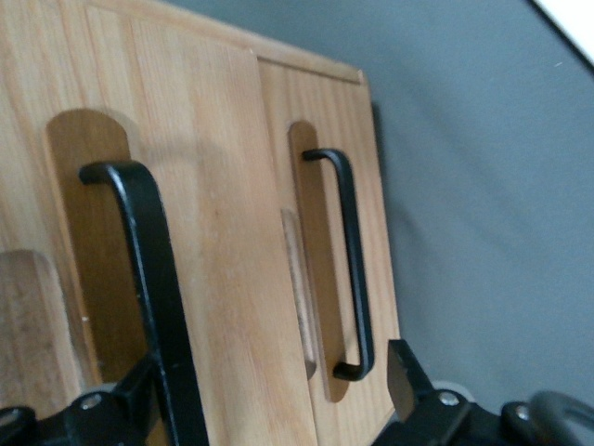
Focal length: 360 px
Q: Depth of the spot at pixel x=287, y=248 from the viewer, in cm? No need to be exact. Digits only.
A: 24
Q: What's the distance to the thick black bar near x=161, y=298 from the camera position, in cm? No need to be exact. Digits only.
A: 12
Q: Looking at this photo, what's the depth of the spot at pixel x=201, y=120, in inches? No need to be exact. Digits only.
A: 7
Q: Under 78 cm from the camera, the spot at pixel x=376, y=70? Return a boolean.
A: true
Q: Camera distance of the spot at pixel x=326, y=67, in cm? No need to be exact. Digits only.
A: 29
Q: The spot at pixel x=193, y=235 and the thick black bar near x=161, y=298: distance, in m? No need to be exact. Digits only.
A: 0.06
